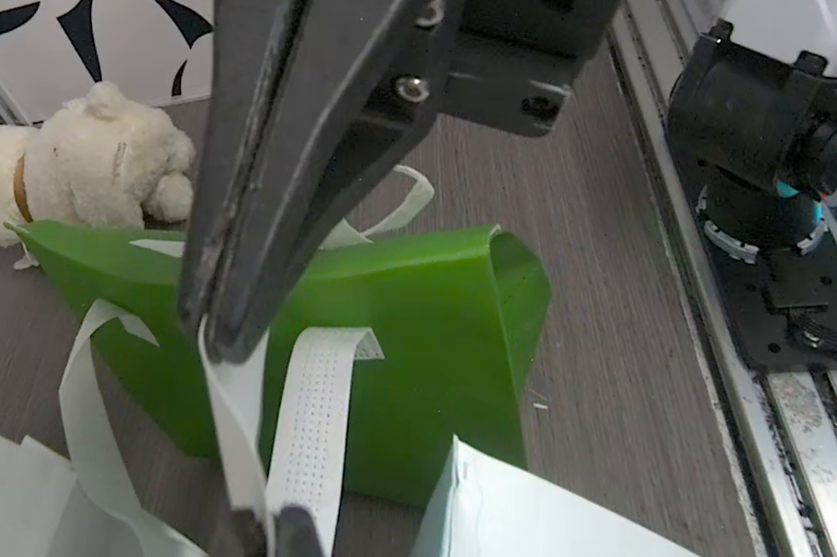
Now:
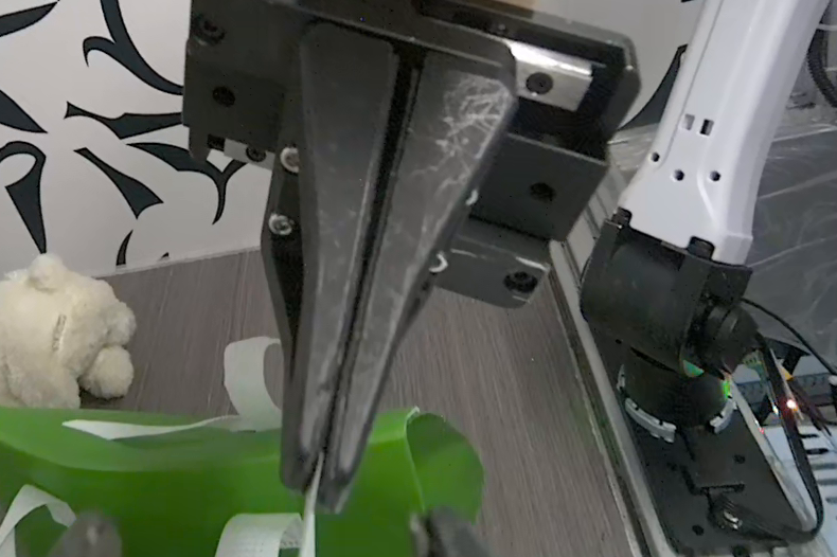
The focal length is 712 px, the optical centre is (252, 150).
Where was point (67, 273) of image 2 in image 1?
[124, 101]
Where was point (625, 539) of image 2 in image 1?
[694, 356]
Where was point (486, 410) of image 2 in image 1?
[554, 232]
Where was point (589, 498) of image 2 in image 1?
[659, 317]
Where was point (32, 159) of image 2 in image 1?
out of view
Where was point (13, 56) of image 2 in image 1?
out of view
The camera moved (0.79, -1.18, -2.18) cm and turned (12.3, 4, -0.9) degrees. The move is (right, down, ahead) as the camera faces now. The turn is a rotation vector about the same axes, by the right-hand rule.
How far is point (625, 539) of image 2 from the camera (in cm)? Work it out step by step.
In image 1: (694, 356)
Lens distortion: small, but non-square pixels can throw off triangulation
Depth by eye ≈ 44.6 cm
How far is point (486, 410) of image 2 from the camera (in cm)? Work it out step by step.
In image 1: (554, 232)
Lens distortion: small, but non-square pixels can throw off triangulation
Depth by eye ≈ 54.5 cm
